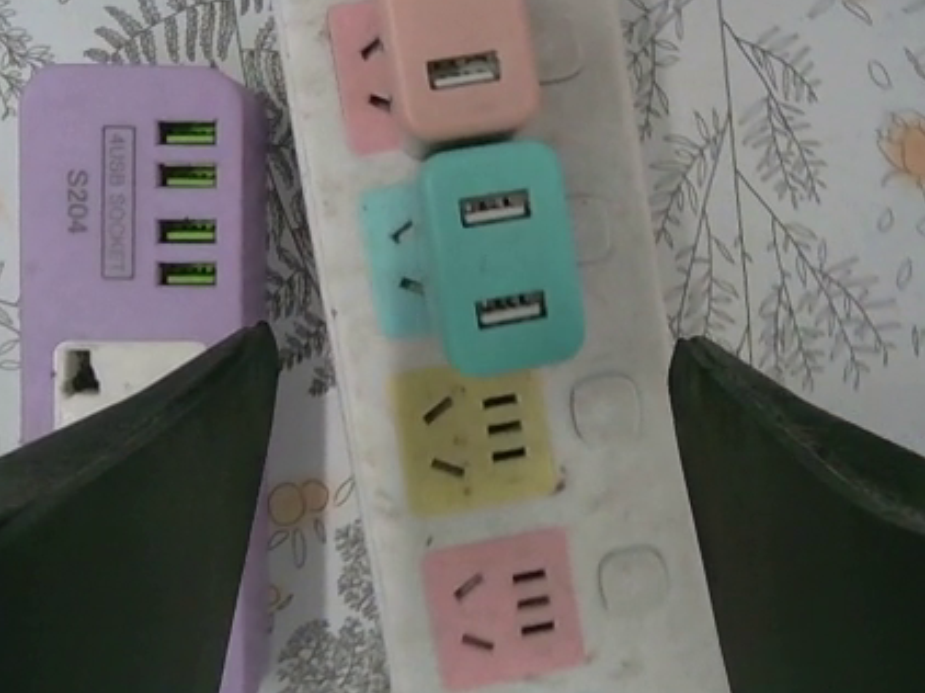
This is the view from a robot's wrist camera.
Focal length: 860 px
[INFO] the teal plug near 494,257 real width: 0.03 metres
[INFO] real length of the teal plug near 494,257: 0.04 metres
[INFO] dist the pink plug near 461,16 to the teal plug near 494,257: 0.04 metres
